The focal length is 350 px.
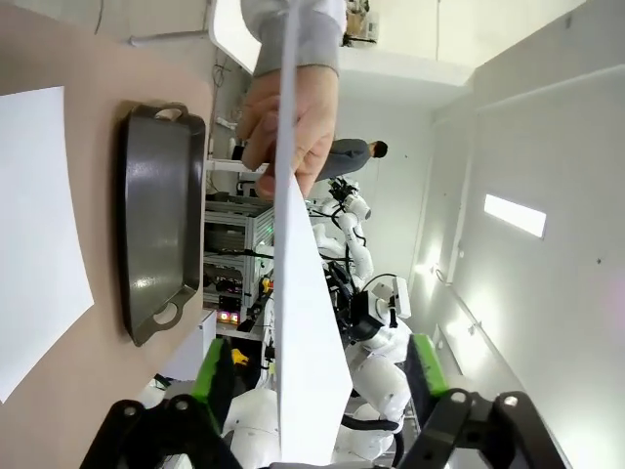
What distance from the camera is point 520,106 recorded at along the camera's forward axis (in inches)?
100.64

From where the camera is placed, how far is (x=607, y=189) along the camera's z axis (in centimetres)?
149.9

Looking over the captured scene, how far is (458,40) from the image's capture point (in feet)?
13.715

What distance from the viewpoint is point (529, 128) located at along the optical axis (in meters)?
2.398

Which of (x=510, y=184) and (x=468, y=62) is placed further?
(x=468, y=62)

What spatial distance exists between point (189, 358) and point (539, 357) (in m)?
2.358

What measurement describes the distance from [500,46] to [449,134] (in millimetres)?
1647

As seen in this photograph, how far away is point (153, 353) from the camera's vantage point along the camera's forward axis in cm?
64.4

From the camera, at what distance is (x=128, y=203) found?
49.7cm

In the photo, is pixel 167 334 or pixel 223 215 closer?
pixel 167 334

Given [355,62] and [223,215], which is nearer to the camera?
[223,215]

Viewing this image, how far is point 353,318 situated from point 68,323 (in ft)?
1.520

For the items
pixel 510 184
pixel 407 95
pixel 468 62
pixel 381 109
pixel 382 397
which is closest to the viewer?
pixel 382 397

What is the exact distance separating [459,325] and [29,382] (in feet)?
12.006

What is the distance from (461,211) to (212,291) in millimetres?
2792

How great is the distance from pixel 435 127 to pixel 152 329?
17.674 feet

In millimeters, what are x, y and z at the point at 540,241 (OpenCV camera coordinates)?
(1609, -48, 2199)

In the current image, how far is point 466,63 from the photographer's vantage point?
13.769 ft

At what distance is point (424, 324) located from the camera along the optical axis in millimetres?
4450

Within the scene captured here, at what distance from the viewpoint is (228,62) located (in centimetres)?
319.4

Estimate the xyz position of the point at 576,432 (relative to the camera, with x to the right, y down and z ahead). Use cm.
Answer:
(147.3, 104.7, 141.5)

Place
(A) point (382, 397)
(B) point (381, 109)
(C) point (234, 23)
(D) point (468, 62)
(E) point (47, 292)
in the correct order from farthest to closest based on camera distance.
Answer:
1. (B) point (381, 109)
2. (D) point (468, 62)
3. (C) point (234, 23)
4. (A) point (382, 397)
5. (E) point (47, 292)

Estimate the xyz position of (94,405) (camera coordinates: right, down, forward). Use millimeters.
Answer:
(-348, 245, 431)
